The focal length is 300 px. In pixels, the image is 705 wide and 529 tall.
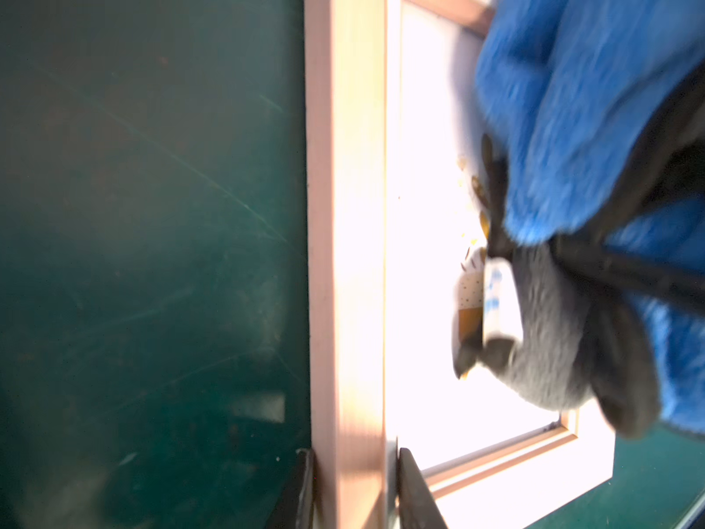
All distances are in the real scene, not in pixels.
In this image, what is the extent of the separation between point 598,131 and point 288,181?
0.260ft

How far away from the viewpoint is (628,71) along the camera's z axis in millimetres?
68

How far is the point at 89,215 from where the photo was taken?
0.232 feet

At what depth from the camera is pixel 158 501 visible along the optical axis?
0.079 meters

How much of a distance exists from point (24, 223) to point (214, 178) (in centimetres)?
4.1

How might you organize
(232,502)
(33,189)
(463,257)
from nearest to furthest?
(33,189) → (232,502) → (463,257)

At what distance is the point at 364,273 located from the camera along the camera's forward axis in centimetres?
7.9

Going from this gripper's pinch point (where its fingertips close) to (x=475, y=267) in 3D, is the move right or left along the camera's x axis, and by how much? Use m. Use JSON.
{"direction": "right", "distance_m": 0.046}

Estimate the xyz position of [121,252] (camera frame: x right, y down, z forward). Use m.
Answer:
(-0.057, -0.003, 0.073)

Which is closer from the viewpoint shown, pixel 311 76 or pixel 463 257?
pixel 311 76

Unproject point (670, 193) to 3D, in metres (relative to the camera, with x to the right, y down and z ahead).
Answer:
(0.080, -0.017, 0.074)

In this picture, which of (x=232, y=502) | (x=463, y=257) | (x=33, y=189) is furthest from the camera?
(x=463, y=257)

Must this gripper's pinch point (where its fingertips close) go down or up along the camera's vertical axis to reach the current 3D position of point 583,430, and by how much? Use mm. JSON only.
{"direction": "down", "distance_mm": 23}

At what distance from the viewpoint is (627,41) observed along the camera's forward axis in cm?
6.9

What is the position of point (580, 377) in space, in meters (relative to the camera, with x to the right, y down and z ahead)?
(0.075, 0.035, 0.095)

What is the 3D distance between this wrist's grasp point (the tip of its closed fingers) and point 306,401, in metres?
0.020

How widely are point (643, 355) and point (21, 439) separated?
0.158m

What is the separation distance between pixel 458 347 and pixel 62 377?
0.386 feet

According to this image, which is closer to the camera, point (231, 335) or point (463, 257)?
point (231, 335)

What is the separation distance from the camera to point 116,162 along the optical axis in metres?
0.072

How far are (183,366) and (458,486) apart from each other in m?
0.107

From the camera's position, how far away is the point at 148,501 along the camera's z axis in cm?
7.9

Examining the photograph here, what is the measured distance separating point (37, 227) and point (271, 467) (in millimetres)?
85

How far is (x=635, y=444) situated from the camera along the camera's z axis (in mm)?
185

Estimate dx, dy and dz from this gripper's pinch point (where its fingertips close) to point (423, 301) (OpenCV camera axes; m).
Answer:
(0.024, -0.041, 0.011)

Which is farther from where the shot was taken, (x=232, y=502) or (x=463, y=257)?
(x=463, y=257)

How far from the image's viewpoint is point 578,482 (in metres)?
0.143
